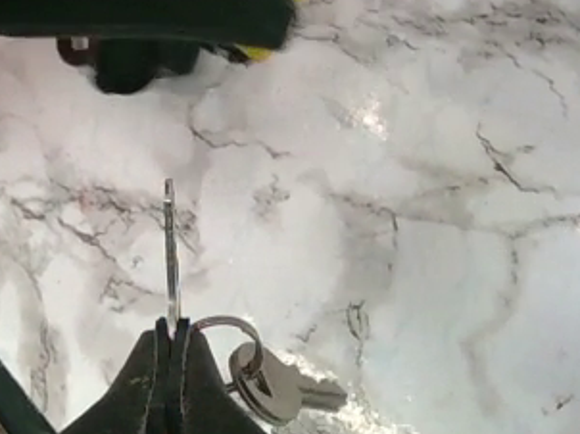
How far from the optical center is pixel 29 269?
14.20 inches

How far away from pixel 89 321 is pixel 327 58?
154mm

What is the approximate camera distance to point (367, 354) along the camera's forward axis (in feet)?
0.848

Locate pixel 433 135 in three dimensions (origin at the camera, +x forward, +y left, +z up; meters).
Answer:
(0.265, -0.048, 0.027)

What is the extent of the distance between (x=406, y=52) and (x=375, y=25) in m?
0.018

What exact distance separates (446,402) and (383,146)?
0.091 m

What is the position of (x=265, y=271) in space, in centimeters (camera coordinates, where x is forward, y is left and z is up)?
(28.8, 1.0, -2.1)

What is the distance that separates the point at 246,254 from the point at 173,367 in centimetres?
17.4

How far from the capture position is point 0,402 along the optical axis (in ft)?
1.165

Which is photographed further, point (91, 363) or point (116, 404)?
point (91, 363)

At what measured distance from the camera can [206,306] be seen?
29.9 centimetres

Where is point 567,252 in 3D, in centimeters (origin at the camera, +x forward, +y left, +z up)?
(23.3, -8.2, -1.1)

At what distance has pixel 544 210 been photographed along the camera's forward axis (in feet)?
0.785

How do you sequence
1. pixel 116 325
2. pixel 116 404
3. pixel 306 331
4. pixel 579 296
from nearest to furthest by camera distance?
1. pixel 116 404
2. pixel 579 296
3. pixel 306 331
4. pixel 116 325

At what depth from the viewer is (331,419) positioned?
0.260 metres

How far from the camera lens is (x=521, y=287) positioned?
23.7cm

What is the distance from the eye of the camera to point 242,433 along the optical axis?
0.093 m

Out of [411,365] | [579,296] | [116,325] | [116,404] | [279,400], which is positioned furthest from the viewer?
[116,325]

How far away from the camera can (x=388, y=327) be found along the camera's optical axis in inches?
10.10

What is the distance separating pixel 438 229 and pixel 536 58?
6.2 cm

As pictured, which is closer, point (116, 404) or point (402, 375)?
point (116, 404)

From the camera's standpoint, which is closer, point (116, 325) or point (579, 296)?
point (579, 296)

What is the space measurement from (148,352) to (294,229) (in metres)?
0.159
